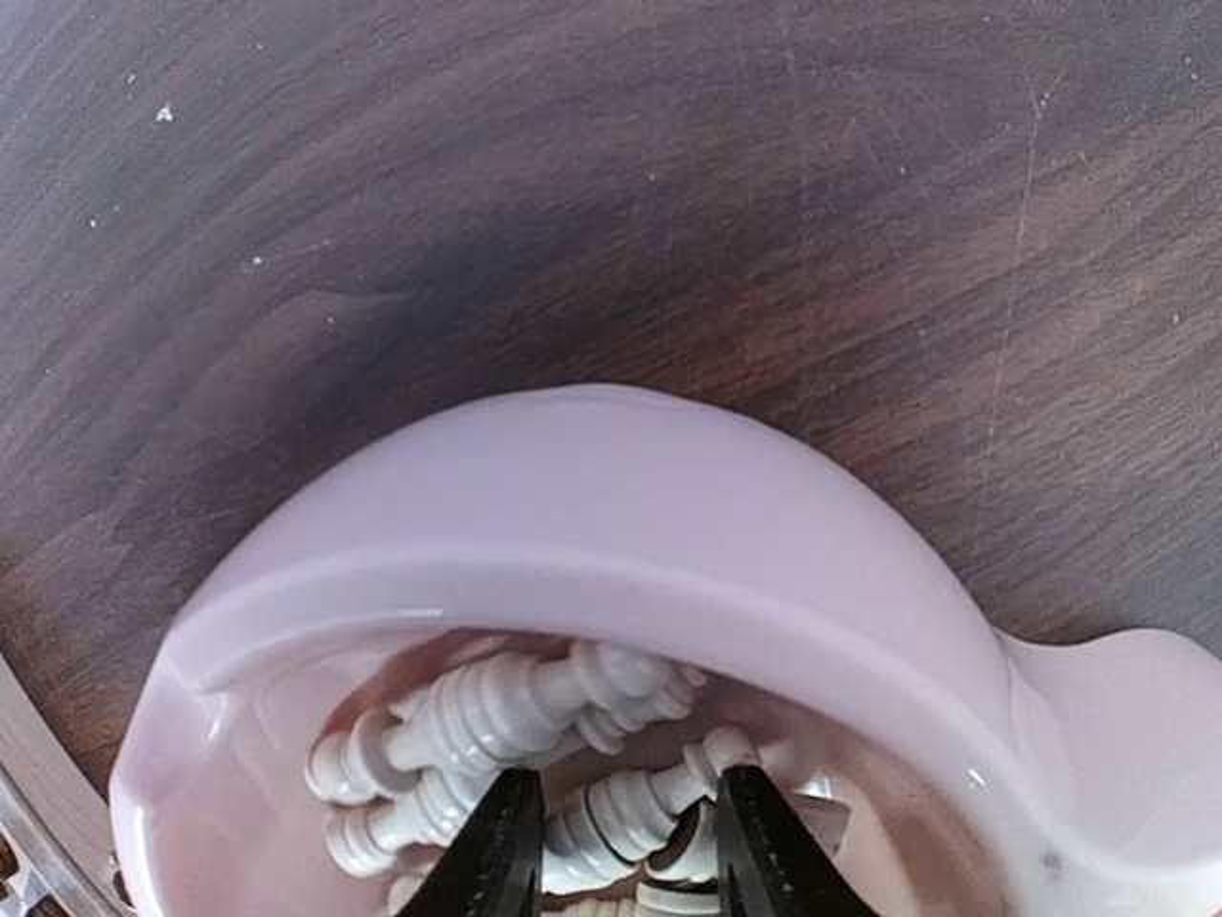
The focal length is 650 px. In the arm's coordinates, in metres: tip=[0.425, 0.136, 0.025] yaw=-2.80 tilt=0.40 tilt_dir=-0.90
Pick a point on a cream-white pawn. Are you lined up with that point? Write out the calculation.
Cream-white pawn: pixel (617, 820)
Spot straight below the gripper: (630, 800)
Gap right in the picture ≈ -0.002 m
Gap up in the picture ≈ -0.002 m
Picture right, in the arm's axes = (cos(yaw), sin(yaw)) = (cos(-2.80), sin(-2.80)) = (-0.942, -0.335)
Picture up, in the arm's axes = (-sin(yaw), cos(yaw)) = (0.335, -0.942)
Move = gap right × picture right + gap up × picture up = -0.002 × (-0.942, -0.335) + (-0.002) × (0.335, -0.942) = (0.001, 0.003) m
New position = tip + move = (0.425, 0.136) + (0.001, 0.003) = (0.426, 0.139) m
Length of the move = √(0.001² + 0.003²) = 0.003 m
Lined up (within 0.02 m)? 0.003 < 0.02, so yes
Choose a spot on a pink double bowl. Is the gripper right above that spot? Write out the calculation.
Pink double bowl: pixel (1020, 778)
Spot straight below the gripper: (630, 800)
Gap right in the picture ≈ 0.044 m
Gap up in the picture ≈ 0.023 m
Picture right, in the arm's axes = (cos(yaw), sin(yaw)) = (cos(-2.80), sin(-2.80)) = (-0.942, -0.335)
Picture up, in the arm's axes = (-sin(yaw), cos(yaw)) = (0.335, -0.942)
Move = gap right × picture right + gap up × picture up = 0.044 × (-0.942, -0.335) + 0.023 × (0.335, -0.942) = (-0.034, -0.036) m
New position = tip + move = (0.425, 0.136) + (-0.034, -0.036) = (0.391, 0.100) m
Length of the move = √((-0.034)² + (-0.036)²) = 0.050 m
Lined up (within 0.02 m)? 0.050 ≥ 0.02, so no
